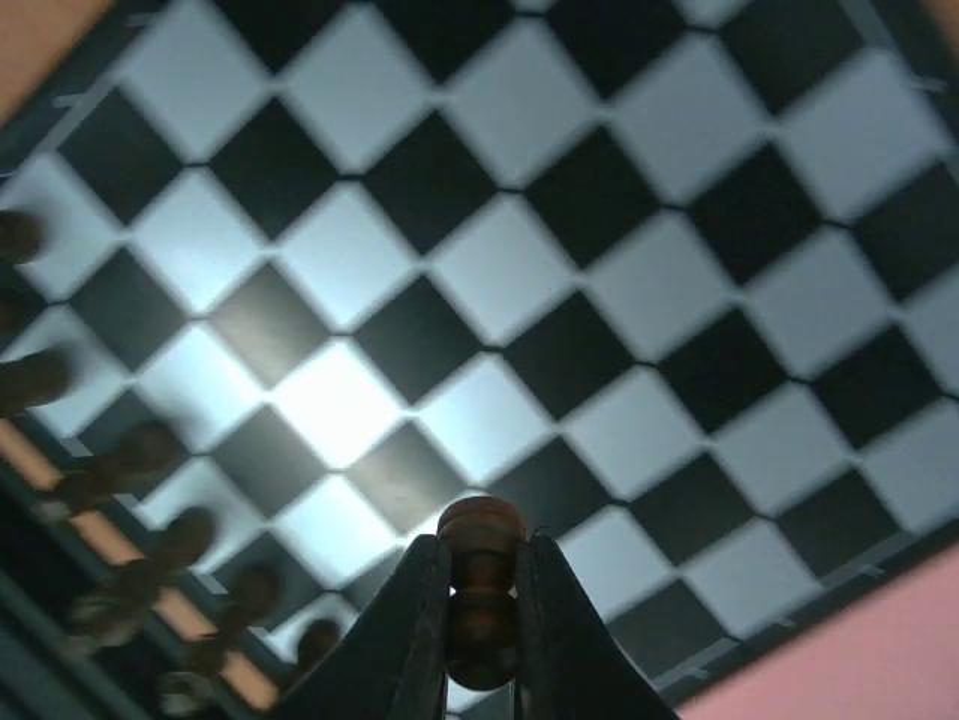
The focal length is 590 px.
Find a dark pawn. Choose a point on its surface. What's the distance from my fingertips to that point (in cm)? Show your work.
Where the fingertips would meet: pixel (486, 567), depth ≈ 9.5 cm
Dark pawn: pixel (21, 233), depth ≈ 16.9 cm
Forward = object depth - fingertip depth = 16.9 - 9.5 = 7.4 cm
Right of the fingertips ≈ -13.5 cm
Down from the fingertips ≈ -7.0 cm
Distance = √(forward² + right² + down²) = √(7.4² + (-13.5)² + (-7.0)²) = 16.9 cm
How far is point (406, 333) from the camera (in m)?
0.175
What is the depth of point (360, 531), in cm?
19.2
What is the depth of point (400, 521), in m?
0.190
